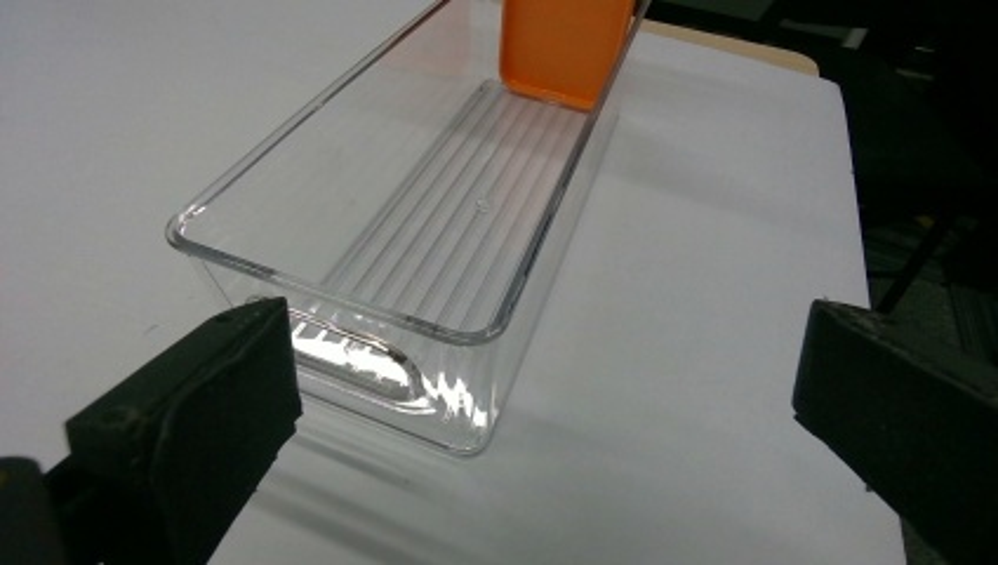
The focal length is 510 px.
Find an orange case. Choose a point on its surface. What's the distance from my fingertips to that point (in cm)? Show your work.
Where the fingertips would meet: pixel (538, 311), depth ~ 11.2 cm
Orange case: pixel (563, 34), depth ~ 30.3 cm
Forward = object depth - fingertip depth = 30.3 - 11.2 = 19.1 cm
Right of the fingertips ~ 3.0 cm
Down from the fingertips ~ -15.4 cm
Total distance = sqrt(forward**2 + right**2 + down**2) = sqrt(19.1**2 + 3.0**2 + (-15.4)**2) = 24.7 cm
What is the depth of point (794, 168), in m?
0.304
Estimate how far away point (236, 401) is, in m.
0.068
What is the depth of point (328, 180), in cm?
20.5
